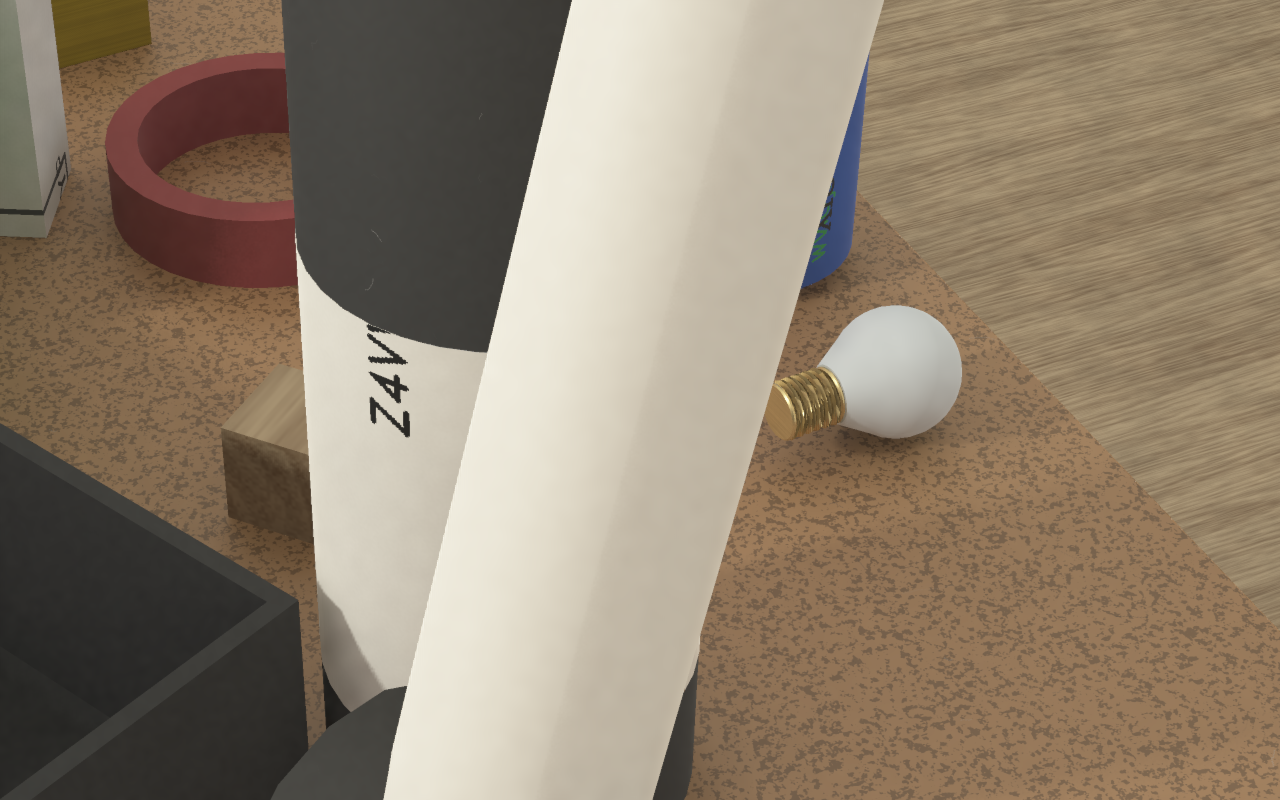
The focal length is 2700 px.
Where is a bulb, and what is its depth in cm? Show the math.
Position in the image: (873, 379)
Opposite edges: (795, 374), (961, 369)
Apparent size = √((961 - 795)² + (374 - 369)²) = 166 px
True size ≈ 4.5 cm
Distance from the camera = focal length · true size / apparent size = 2700 · 4.5 / 166 = 73.2 cm
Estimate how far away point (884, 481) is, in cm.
73.9
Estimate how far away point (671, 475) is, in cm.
41.6
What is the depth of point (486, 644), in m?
0.432
